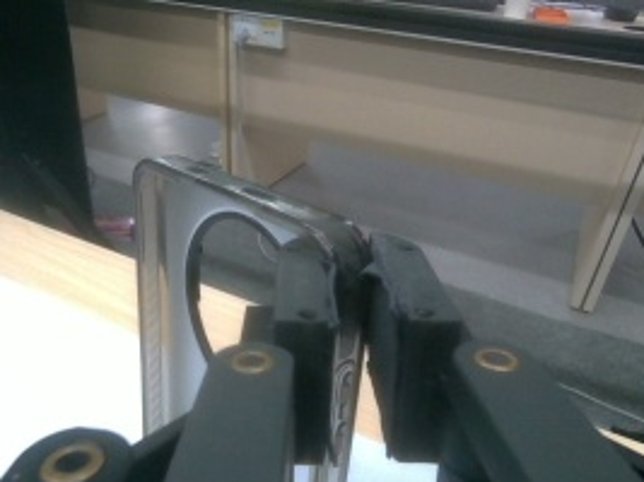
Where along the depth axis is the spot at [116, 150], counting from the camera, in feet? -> 7.6 feet
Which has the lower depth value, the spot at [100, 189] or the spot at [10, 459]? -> the spot at [10, 459]
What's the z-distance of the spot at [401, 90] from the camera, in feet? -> 4.9 feet
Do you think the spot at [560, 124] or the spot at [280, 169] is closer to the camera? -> the spot at [560, 124]
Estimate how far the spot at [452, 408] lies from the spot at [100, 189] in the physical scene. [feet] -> 7.0 feet
